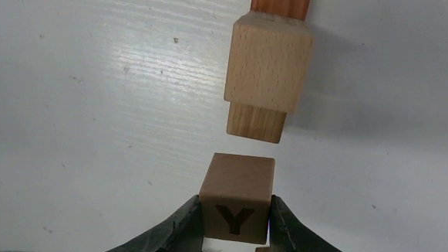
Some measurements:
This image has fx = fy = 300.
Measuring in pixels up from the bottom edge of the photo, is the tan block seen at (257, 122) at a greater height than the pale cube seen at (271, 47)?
No.

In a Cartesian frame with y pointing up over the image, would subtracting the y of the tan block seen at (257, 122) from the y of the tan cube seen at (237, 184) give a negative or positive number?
Negative.

